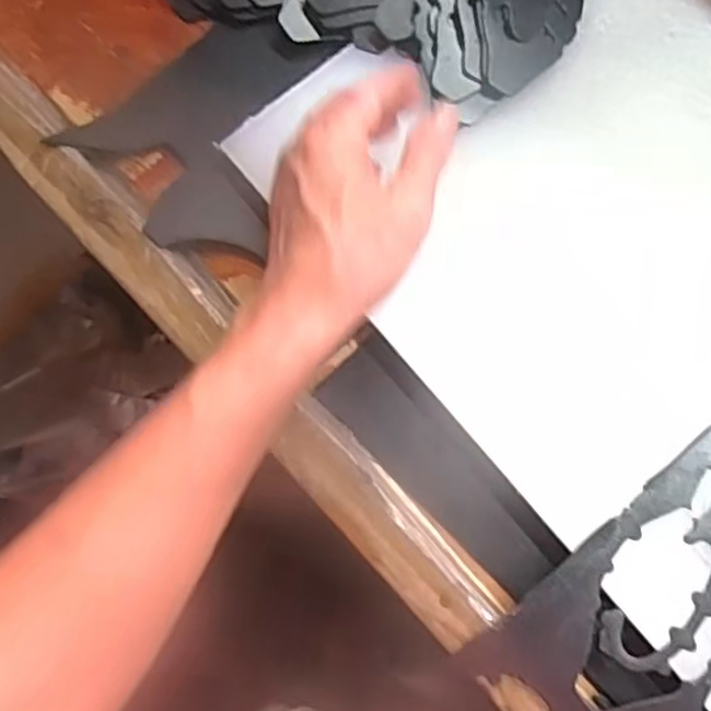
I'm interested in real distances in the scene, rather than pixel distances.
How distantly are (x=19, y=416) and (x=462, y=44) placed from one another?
0.983 m

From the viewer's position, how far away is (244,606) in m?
0.687

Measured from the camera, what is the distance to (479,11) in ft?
1.324

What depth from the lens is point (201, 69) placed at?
465 millimetres

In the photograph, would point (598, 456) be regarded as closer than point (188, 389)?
No

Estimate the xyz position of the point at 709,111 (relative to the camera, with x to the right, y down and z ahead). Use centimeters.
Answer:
(21.9, -15.1, 41.2)

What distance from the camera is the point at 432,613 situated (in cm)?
38.3

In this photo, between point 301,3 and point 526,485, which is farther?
point 301,3

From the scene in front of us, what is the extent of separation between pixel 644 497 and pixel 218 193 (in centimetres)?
31.0

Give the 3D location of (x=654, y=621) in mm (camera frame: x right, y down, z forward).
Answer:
(161, 143, 367)

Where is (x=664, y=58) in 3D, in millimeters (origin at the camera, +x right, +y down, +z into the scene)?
(193, -185, 418)

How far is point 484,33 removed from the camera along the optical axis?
16.00 inches

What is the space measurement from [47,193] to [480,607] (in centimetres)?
34.9

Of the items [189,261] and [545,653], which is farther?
[189,261]

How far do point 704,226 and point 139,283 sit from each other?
343 mm

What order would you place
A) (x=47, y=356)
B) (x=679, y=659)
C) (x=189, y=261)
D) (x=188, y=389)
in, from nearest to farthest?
(x=188, y=389) < (x=679, y=659) < (x=189, y=261) < (x=47, y=356)

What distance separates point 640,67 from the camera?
1.372ft

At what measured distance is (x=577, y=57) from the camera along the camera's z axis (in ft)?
1.377

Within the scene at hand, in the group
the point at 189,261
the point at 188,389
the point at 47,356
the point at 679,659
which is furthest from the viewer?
the point at 47,356

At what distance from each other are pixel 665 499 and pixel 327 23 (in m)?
0.346

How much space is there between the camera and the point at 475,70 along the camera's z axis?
16.21 inches

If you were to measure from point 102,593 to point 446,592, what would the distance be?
0.177 meters

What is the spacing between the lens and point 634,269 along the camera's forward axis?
0.426m
